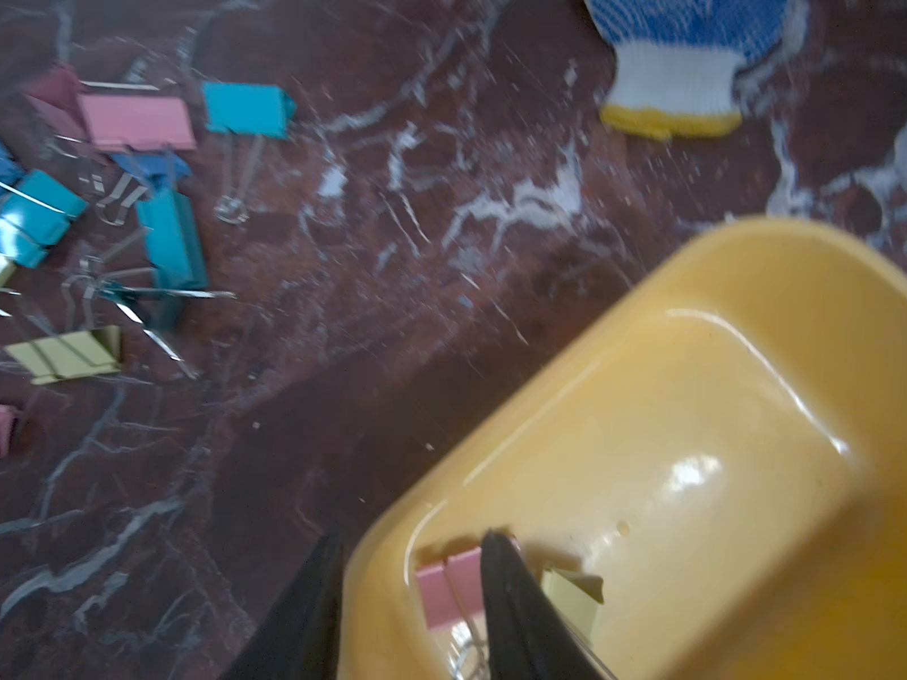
Input: hmm, the pink clip at (145, 123)... left of my hand or right?
Output: Left.
Input: In the end effector's frame, what displacement reaches the teal binder clip at (35, 213)?
Output: Left 22.7 cm, up 4.6 cm, forward 17.6 cm.
Input: How much distance separates the camera from the pink clip at (145, 123)?
Output: 22.4 cm.
